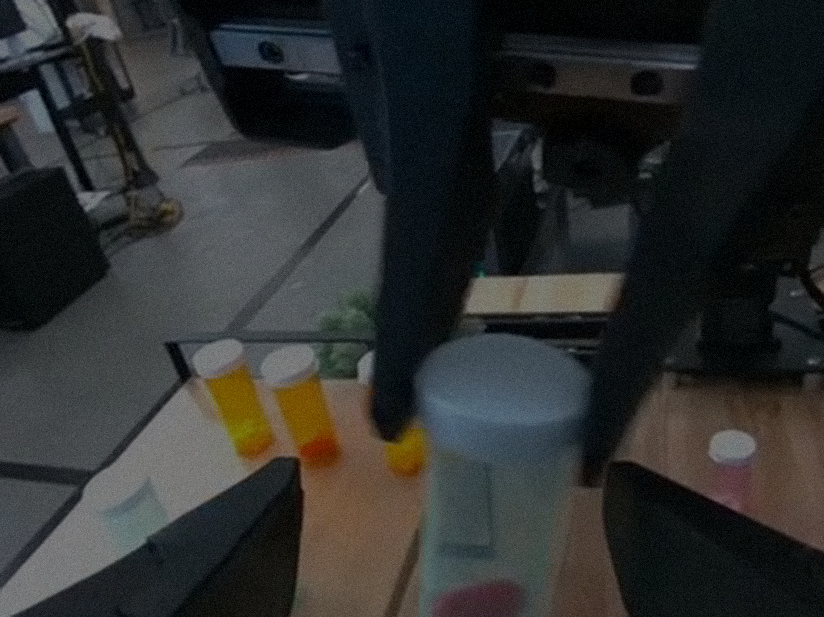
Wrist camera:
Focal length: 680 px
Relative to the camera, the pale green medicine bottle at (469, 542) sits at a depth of 121 mm.
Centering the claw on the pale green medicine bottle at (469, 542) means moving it 1 mm to the right and 14 mm down.
